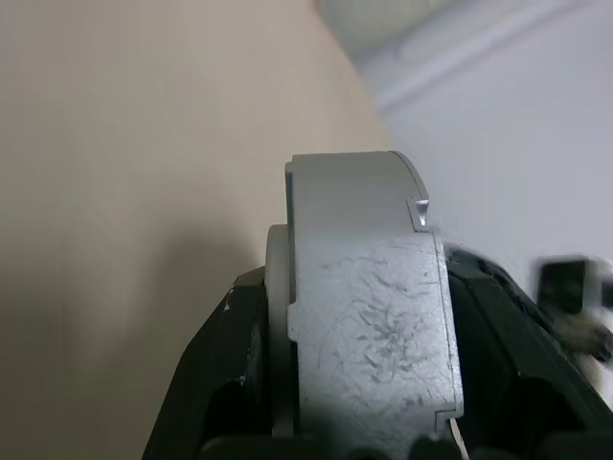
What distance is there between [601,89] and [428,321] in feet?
3.55

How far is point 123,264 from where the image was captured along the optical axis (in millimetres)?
124

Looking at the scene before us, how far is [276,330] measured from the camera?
7.1cm

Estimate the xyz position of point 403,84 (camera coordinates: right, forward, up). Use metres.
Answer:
(0.251, 0.968, 0.386)

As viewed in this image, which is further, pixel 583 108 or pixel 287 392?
pixel 583 108

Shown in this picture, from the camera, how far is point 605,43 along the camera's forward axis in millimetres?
850

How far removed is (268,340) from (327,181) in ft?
0.11

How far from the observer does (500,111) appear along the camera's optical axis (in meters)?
0.92

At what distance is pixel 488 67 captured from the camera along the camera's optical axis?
907mm

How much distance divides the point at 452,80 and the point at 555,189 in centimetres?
36.1

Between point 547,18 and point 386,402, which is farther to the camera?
point 547,18

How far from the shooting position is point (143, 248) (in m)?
0.13

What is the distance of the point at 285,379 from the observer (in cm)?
6.8

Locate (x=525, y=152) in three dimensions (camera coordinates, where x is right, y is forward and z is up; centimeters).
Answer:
(53.1, 90.3, 19.7)

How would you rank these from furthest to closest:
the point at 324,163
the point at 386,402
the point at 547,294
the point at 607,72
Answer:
the point at 607,72 > the point at 547,294 > the point at 324,163 > the point at 386,402

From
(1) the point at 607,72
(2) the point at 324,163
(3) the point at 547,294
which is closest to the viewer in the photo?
(2) the point at 324,163

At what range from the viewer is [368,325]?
0.06 m

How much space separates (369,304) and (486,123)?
1.01 m

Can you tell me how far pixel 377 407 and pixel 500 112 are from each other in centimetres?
102.7

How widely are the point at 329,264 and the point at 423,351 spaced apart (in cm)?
2.1

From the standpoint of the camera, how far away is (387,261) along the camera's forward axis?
0.07 metres

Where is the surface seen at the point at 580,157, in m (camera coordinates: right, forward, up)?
(0.635, 0.857, 0.176)
